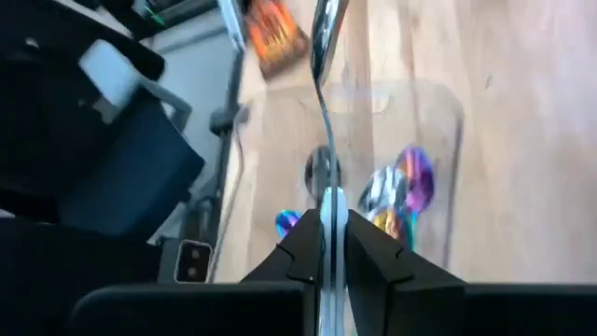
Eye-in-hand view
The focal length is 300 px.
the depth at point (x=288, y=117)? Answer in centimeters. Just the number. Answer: 37.2
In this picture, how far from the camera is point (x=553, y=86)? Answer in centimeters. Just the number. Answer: 25.3
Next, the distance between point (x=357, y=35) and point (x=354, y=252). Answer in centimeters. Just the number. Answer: 34.9
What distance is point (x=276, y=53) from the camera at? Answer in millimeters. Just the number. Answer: 399
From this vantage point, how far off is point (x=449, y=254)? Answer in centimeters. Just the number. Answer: 24.3
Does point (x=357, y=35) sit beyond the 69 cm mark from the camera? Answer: No.
